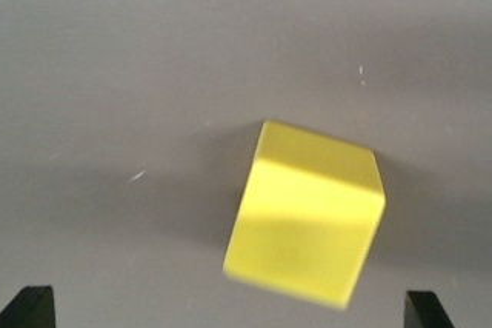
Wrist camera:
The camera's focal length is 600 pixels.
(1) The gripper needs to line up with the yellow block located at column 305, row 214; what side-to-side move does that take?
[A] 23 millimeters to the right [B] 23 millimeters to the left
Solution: [A] 23 millimeters to the right
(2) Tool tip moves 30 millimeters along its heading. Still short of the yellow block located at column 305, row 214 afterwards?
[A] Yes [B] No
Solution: [A] Yes
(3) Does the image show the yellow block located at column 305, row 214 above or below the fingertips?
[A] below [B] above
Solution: [B] above
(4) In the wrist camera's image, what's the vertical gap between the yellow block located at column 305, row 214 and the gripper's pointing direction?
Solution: 7 millimeters up
